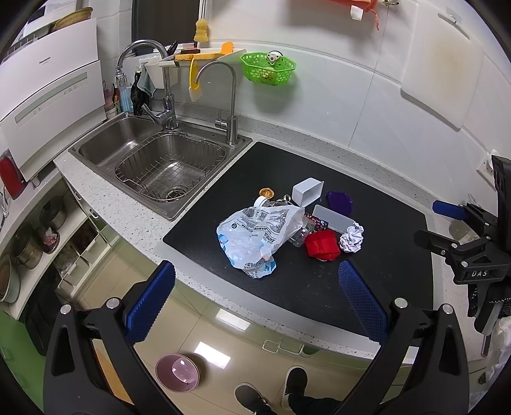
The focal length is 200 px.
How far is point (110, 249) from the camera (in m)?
1.074
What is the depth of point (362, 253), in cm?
38.3
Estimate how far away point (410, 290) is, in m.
0.318
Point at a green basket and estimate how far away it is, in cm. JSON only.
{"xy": [258, 69], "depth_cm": 42.3}
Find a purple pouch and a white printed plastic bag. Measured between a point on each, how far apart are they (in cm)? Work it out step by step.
Purple pouch: at (339, 202), depth ≈ 47.1 cm
White printed plastic bag: at (251, 235), depth ≈ 33.4 cm
Offset in the image plane ≈ 23.1 cm
Depth offset = 47.1 - 33.4 = 13.7 cm
Straight-line distance = √(offset in the image plane² + depth offset²) = √(23.1² + 13.7²) = 26.9 cm
